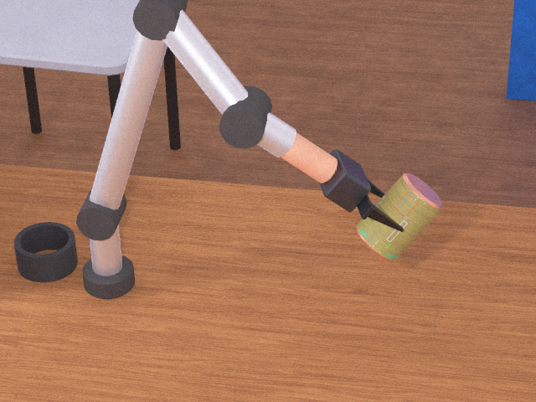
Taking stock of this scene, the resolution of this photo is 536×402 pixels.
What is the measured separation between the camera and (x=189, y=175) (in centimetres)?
359.8

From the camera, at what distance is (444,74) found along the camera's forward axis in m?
3.98

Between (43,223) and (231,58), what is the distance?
1.86 meters

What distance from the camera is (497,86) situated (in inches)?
154.44

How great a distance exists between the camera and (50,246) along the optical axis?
230.9 cm

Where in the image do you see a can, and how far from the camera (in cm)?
(404, 210), 201.9 cm

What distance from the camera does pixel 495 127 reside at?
3750 millimetres

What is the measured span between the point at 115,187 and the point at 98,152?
161.1cm

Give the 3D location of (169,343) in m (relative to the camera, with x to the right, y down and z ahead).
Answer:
(-0.144, 0.209, 2.115)

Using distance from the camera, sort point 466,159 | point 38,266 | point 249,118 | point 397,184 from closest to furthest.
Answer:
point 249,118, point 397,184, point 38,266, point 466,159

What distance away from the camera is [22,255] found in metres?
2.23

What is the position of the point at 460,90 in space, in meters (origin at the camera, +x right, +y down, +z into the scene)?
(0.520, -0.298, 3.909)

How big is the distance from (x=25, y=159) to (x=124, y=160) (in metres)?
1.66

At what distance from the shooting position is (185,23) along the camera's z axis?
1922 millimetres

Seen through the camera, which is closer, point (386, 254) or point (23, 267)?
point (386, 254)

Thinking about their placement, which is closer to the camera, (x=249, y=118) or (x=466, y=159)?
(x=249, y=118)

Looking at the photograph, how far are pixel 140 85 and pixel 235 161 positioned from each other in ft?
5.45

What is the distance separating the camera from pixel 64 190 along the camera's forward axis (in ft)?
8.04
